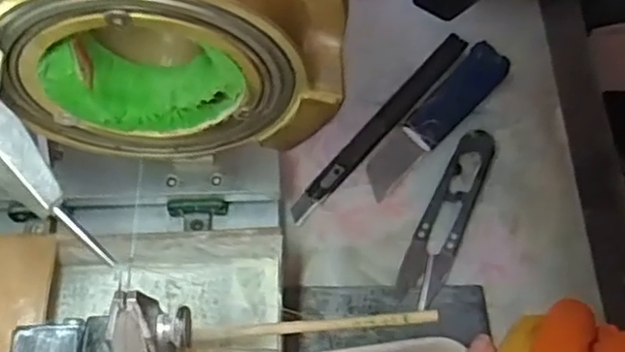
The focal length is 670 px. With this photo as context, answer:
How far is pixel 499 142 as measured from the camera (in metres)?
0.36

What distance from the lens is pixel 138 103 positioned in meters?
0.22

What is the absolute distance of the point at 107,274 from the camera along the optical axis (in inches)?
11.77

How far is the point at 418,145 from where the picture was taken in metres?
0.35

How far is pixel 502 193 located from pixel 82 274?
20.9cm

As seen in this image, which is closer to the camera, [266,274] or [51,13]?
[51,13]

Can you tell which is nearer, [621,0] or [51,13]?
[51,13]

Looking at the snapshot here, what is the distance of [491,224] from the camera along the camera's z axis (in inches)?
13.41

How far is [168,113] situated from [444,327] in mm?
170

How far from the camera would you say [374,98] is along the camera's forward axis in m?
0.37

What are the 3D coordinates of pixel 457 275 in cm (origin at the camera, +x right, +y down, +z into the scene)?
(7.1, 4.9, 32.9)

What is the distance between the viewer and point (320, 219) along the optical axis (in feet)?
1.11

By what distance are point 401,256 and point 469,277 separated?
1.37 inches

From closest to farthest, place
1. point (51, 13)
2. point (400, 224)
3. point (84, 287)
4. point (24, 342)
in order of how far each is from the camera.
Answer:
1. point (51, 13)
2. point (24, 342)
3. point (84, 287)
4. point (400, 224)

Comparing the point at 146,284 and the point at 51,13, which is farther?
the point at 146,284

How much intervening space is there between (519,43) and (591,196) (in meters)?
0.10

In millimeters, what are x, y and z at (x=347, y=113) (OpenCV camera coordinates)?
(19, -34, 365)

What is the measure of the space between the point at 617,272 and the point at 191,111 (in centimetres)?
22.7

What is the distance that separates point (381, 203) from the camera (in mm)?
342

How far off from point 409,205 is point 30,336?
0.20 m

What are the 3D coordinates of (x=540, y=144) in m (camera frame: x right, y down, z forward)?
(0.122, -0.017, 0.359)

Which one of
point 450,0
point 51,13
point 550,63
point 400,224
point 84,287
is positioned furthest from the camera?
point 550,63

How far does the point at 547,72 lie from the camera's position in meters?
0.38
